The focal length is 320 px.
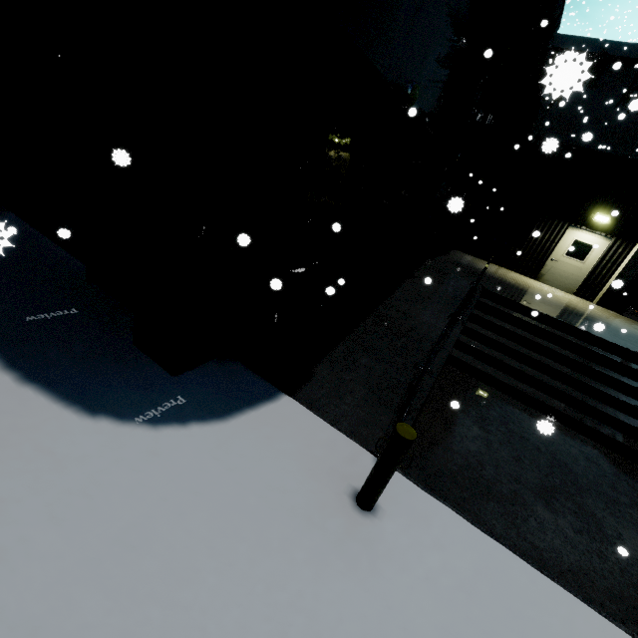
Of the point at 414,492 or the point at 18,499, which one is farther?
the point at 414,492

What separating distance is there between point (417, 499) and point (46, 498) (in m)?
3.77

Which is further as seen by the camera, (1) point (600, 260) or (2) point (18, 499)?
(1) point (600, 260)

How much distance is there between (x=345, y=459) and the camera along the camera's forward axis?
13.4ft

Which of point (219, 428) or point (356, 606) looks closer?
point (356, 606)

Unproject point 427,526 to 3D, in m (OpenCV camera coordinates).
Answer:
(1.22, 2.34, 3.59)

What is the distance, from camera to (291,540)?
9.96 feet

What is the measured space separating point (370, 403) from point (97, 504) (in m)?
3.61

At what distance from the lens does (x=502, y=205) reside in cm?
1395

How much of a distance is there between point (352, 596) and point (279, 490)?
1.13 meters

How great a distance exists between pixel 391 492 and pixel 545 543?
207cm

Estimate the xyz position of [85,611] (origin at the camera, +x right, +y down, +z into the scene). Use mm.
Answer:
(-1633, 2044, 2229)

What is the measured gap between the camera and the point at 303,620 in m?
2.54

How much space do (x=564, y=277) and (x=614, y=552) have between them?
1226 centimetres

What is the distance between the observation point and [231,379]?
4754 millimetres

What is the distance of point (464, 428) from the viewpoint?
555cm

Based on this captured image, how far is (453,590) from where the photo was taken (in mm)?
3080

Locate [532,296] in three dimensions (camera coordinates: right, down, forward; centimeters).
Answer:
(685, -72, 1022)

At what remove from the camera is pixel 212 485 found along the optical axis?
3268mm

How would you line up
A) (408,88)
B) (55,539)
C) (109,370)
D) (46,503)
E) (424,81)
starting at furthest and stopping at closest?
(424,81) > (408,88) > (109,370) > (46,503) > (55,539)

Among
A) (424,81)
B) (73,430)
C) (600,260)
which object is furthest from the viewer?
(600,260)

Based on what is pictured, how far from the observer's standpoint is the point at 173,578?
8.32 feet

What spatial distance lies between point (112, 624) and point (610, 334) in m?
11.6
